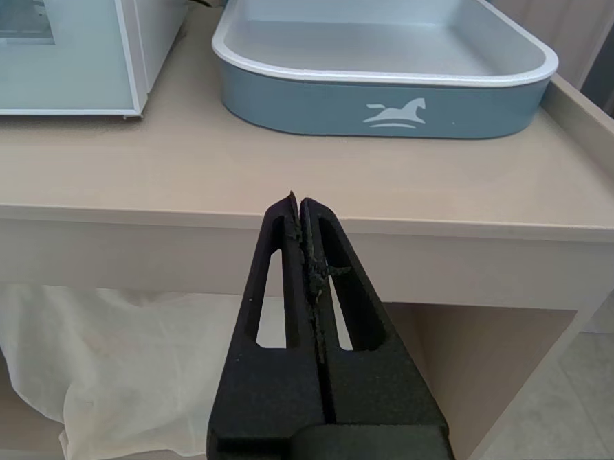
Q1. What's the length of the vector from pixel (x=29, y=228) to pixel (x=458, y=154) in millimeters? Roughly is fine.
A1. My estimate is 369 mm.

Q2. Looking at this photo, what's the depth of pixel (x=425, y=55) in millimeters? Roughly is fine.
A2. Pixel (x=425, y=55) sits about 593 mm away.

Q3. How do pixel (x=518, y=142) and pixel (x=218, y=352) compare, which is closer to the camera?
A3. Pixel (x=518, y=142) is nearer.

Q4. Looking at this photo, what's the depth of pixel (x=561, y=323) in millimeters? Roughly is fine.
A4. Around 465 mm.

Q5. How far apart, point to point, are pixel (x=561, y=323) and pixel (x=584, y=429) in millimeters? Roughly is fine.
A5. Roughly 911 mm in a straight line.

Q6. what's the real distance pixel (x=518, y=142) to pixel (x=425, y=55)
Give it in millimeters. Roughly is fine.
A6. roughly 212 mm

